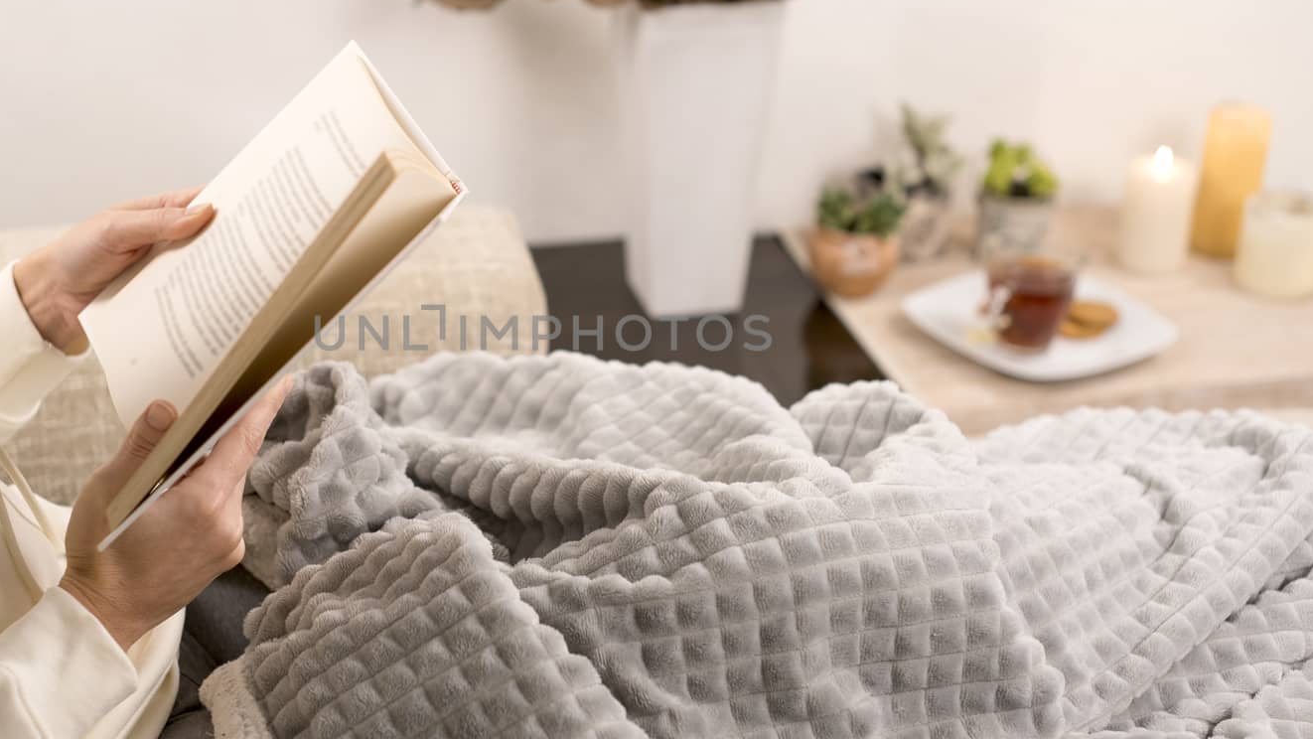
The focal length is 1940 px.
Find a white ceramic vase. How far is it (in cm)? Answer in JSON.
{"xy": [694, 145], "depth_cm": 166.6}
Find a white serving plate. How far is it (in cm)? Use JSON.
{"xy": [1060, 354], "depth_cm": 163.5}
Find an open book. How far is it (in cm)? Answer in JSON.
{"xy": [268, 263], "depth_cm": 83.5}
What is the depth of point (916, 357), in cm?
167.4
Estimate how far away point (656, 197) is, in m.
1.70
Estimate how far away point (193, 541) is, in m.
0.90
